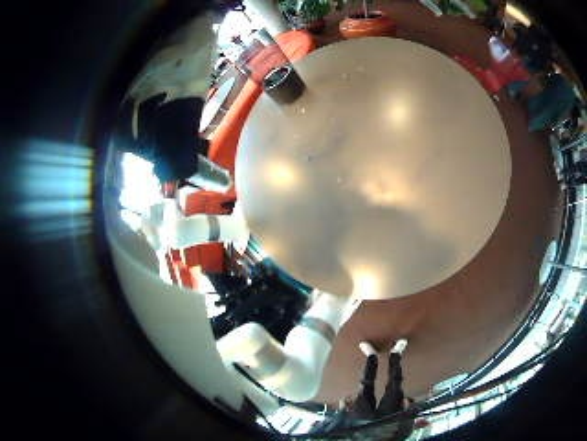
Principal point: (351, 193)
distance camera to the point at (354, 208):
30 centimetres
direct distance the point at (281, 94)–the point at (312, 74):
15 centimetres
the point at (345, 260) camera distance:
29 centimetres
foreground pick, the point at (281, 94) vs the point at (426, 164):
The point at (426, 164)
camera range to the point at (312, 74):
38 centimetres
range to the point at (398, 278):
26 centimetres
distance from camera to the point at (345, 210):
30 centimetres
